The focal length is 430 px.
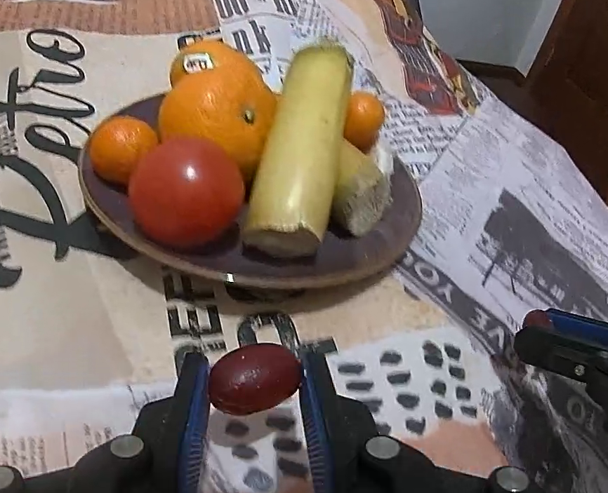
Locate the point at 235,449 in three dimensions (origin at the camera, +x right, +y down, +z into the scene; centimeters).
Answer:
(-2.5, 7.8, 15.0)

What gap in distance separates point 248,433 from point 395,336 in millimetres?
83

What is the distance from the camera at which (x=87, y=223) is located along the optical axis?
199 millimetres

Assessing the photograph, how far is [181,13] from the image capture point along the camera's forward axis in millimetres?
381

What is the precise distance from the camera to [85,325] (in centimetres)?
16.7

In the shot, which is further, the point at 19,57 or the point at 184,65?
the point at 19,57

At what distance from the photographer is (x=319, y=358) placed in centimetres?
11.4

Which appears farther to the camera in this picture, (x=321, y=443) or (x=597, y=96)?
(x=597, y=96)

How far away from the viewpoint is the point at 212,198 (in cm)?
17.1

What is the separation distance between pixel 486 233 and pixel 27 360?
0.890 feet

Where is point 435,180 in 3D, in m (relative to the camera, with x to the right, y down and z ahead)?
(0.093, -0.046, 0.291)

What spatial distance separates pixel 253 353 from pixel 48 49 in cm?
34.2

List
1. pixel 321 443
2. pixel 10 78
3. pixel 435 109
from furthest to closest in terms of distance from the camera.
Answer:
pixel 435 109
pixel 10 78
pixel 321 443

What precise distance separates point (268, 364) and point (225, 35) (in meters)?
0.340

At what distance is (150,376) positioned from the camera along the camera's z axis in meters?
0.163

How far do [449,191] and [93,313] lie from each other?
23.3 centimetres

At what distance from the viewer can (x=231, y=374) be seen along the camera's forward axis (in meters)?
0.111

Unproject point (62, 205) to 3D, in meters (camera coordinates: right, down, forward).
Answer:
(-0.127, -0.022, 0.202)

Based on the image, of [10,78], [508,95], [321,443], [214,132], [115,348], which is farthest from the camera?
[508,95]

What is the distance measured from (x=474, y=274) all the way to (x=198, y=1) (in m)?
0.382

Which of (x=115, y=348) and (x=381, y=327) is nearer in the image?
(x=115, y=348)

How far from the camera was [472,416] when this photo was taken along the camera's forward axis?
7.19 inches

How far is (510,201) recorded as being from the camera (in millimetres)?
294
